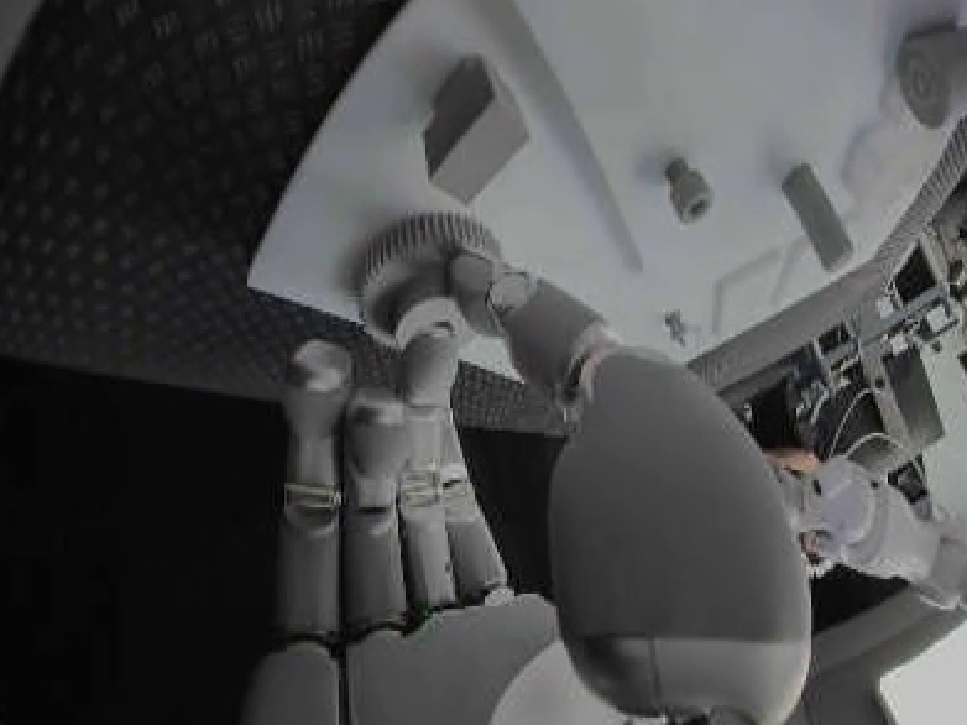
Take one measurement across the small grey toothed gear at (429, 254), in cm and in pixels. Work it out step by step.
Real size ≈ 5.2 cm
Edges: (361, 310), (474, 218)
Size in pixels = √((474 - 361)² + (310 - 218)²) = 146 px
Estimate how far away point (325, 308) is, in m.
0.129
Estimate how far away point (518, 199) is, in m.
0.111
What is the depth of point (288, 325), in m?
0.131
